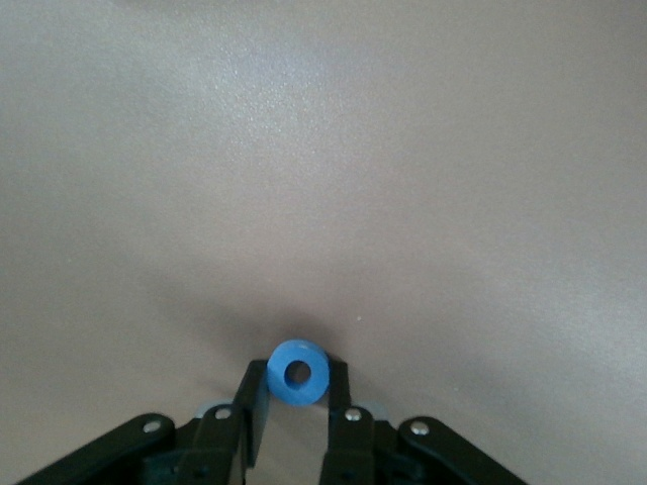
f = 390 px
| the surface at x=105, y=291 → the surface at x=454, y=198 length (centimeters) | 14.6 |
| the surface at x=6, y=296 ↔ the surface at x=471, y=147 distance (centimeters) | 19.9 |
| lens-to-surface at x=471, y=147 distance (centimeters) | 15.0 |
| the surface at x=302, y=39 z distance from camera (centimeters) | 15.1 |
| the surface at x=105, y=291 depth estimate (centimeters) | 16.0 |
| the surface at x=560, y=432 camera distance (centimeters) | 15.4 |
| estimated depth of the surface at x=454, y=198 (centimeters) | 15.1 |
